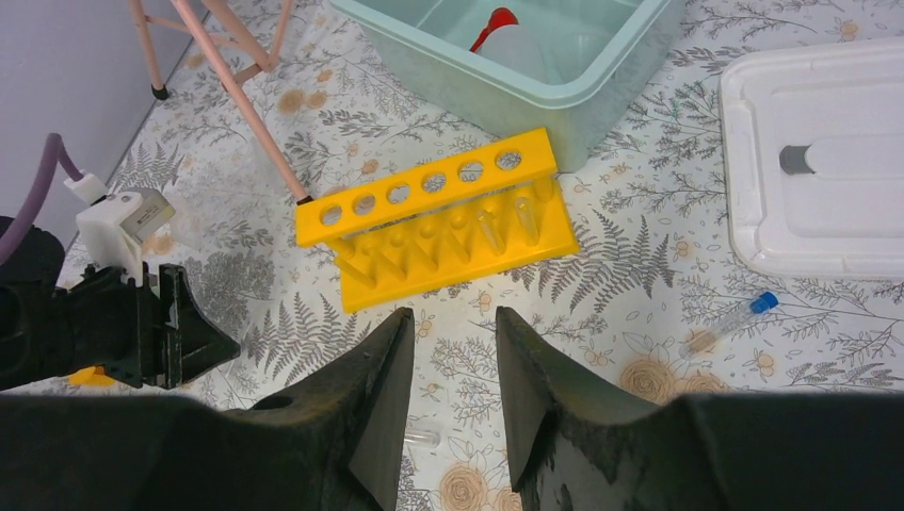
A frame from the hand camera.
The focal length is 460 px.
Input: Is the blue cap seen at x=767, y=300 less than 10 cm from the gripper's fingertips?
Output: Nope
